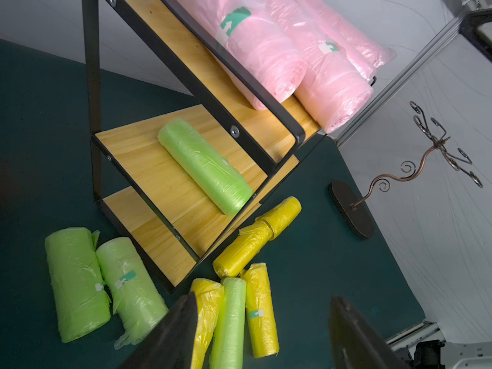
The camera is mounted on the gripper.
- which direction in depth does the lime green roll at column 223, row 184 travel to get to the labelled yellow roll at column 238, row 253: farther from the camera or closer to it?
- Farther
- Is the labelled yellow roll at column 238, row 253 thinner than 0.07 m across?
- Yes
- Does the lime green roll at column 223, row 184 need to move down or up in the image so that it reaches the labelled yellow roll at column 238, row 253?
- Down
